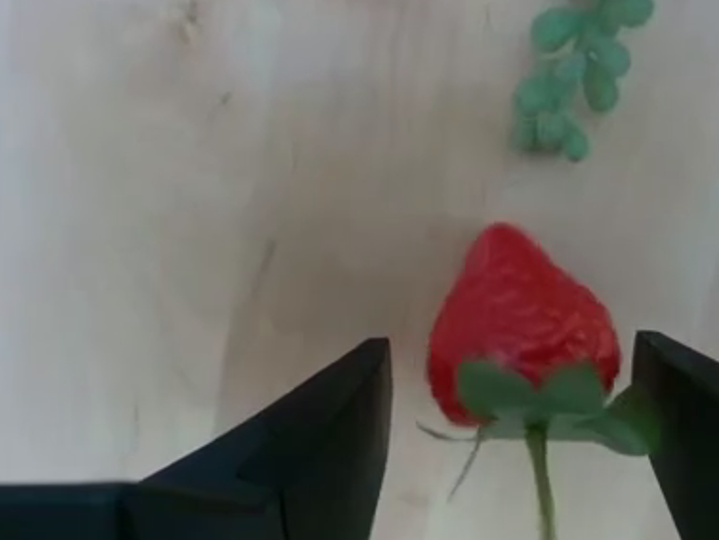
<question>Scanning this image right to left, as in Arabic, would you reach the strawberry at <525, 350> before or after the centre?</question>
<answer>before</answer>
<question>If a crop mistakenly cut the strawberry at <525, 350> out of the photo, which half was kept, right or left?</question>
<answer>left</answer>
